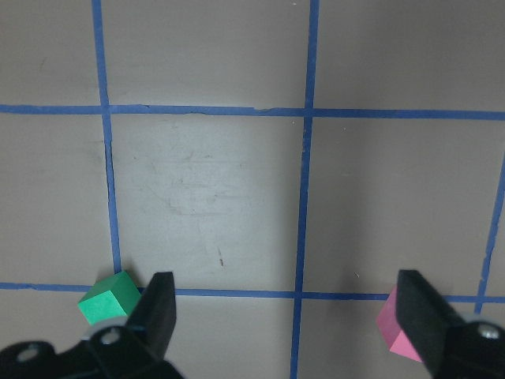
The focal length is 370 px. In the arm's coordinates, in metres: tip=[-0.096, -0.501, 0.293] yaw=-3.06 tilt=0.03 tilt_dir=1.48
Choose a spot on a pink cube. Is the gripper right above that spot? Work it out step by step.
Pink cube: at (398, 343)
Going straight down, the gripper lands at: (275, 163)
Offset right in the picture ≈ 0.145 m
Offset up in the picture ≈ -0.212 m
Picture right, in the arm's axes = (cos(yaw), sin(yaw)) = (cos(-3.06), sin(-3.06)) = (-0.997, -0.082)
Picture up, in the arm's axes = (-sin(yaw), cos(yaw)) = (0.082, -0.997)
Move = offset right × picture right + offset up × picture up = 0.145 × (-0.997, -0.082) + (-0.212) × (0.082, -0.997) = (-0.162, 0.199) m
Target = tip + move = (-0.096, -0.501) + (-0.162, 0.199) = (-0.258, -0.302) m
Distance to move = √((-0.162)² + 0.199²) = 0.257 m
Lined up (within 0.02 m)? 0.257 ≥ 0.02, so no
